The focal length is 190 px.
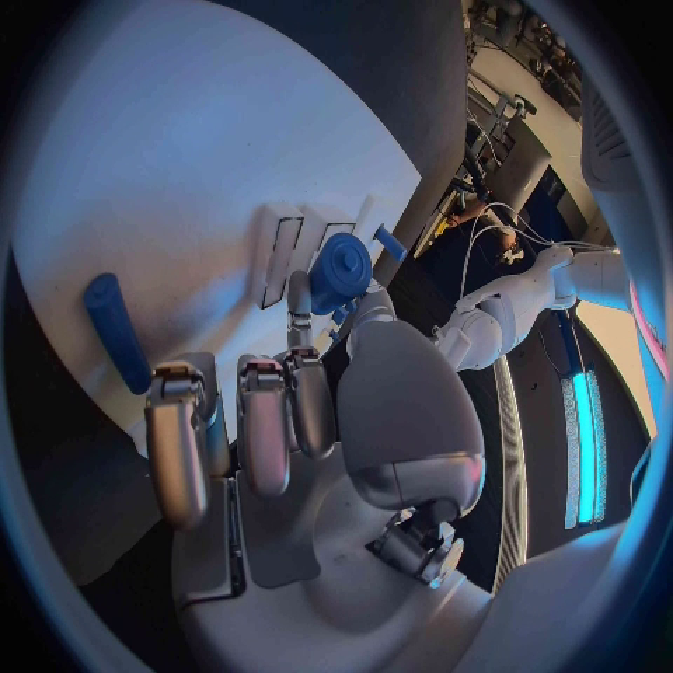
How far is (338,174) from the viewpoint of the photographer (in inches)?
4.34

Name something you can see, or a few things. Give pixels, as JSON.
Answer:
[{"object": "loose blue peg", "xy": [115, 331]}]

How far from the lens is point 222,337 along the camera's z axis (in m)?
0.12

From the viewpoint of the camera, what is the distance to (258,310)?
0.14 meters

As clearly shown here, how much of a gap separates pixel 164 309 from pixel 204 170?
54mm

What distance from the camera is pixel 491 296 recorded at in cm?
27.1

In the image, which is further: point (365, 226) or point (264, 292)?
point (365, 226)

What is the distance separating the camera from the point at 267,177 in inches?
2.97

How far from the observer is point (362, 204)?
157 mm

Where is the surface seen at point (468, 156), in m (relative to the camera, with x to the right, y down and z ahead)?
(0.493, -0.514, 0.449)

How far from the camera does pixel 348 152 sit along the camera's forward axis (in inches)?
4.00

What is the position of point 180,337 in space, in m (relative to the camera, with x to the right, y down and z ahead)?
(-0.086, 0.001, 0.088)

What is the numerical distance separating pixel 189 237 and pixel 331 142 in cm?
8.5

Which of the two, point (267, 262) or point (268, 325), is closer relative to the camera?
point (267, 262)

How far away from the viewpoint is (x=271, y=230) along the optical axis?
89 millimetres

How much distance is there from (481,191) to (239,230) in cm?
84.0

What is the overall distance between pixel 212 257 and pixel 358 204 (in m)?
0.13
